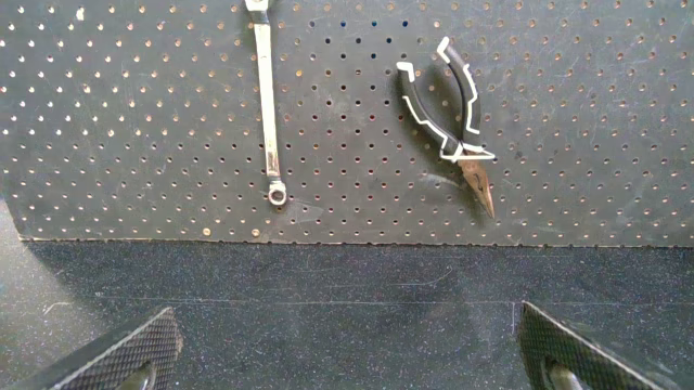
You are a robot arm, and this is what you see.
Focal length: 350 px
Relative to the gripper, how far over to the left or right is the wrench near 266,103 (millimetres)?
left: 82 millimetres
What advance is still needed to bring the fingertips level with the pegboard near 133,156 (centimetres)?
23.8 centimetres
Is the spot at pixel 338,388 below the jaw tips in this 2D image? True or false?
true
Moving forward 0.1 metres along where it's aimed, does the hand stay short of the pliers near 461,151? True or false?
true
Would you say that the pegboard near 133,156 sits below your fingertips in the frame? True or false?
false
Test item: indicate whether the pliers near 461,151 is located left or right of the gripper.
right
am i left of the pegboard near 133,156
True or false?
false
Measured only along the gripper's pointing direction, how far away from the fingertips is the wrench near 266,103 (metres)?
0.242 metres
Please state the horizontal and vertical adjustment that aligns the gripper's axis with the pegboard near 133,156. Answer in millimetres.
left: 217 millimetres, then down: 44 millimetres
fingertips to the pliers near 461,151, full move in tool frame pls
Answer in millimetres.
right: 90 millimetres, then down: 26 millimetres, then forward: 224 millimetres
